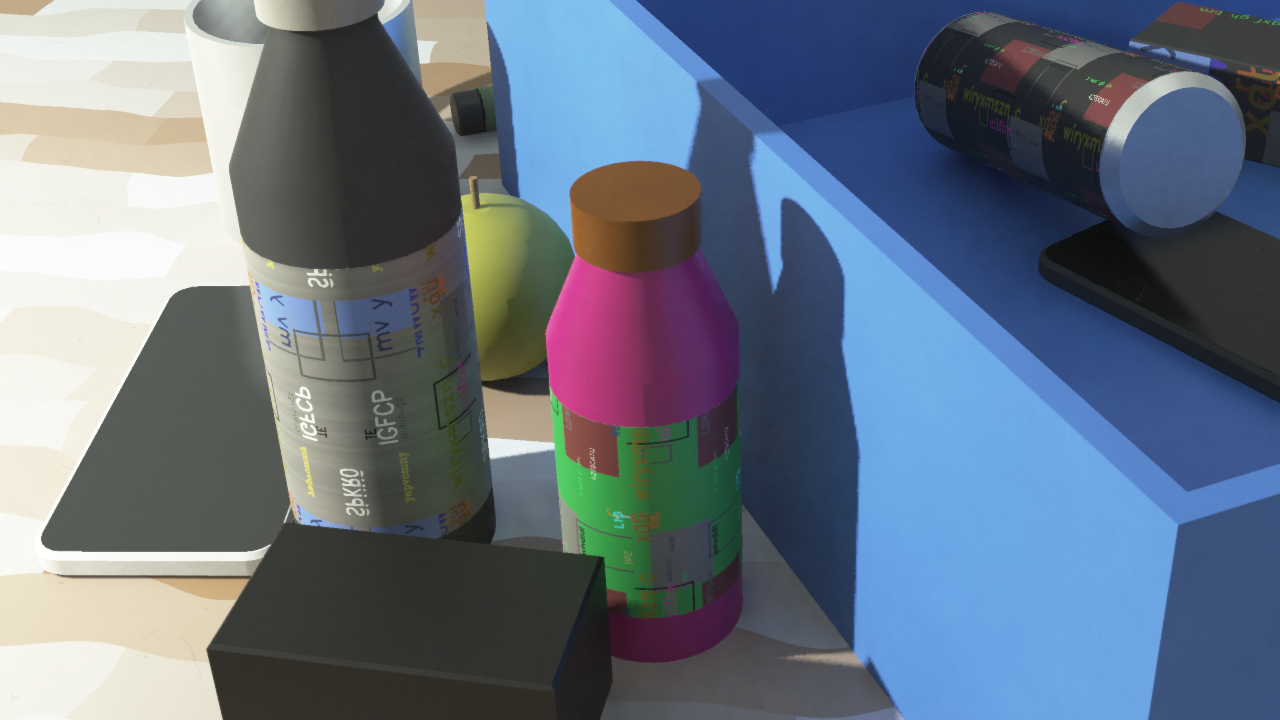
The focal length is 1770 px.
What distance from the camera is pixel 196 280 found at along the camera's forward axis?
0.62m

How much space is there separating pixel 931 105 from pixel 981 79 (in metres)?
0.04

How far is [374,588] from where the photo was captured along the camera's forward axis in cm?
41.3

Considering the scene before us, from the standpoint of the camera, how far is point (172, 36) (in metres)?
0.82

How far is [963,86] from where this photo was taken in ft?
2.05

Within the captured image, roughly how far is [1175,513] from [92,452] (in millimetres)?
338

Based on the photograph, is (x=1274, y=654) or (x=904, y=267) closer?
(x=1274, y=654)

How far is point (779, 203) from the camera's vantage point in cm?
42.5

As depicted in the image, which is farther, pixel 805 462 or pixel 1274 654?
pixel 805 462

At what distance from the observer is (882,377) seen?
39.3 centimetres

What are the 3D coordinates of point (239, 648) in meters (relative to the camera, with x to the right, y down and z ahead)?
(-0.090, 0.065, 0.398)

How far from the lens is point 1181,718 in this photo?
324mm

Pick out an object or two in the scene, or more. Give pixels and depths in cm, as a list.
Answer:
- block [413,631]: 40.0 cm
- bottle [649,412]: 40.7 cm

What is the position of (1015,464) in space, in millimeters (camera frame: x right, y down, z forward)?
(73, 20, 345)

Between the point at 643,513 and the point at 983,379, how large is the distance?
10.5 cm

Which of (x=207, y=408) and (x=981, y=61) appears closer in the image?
(x=207, y=408)

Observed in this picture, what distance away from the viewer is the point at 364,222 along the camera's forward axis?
16.38 inches

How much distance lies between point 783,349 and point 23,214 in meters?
0.36
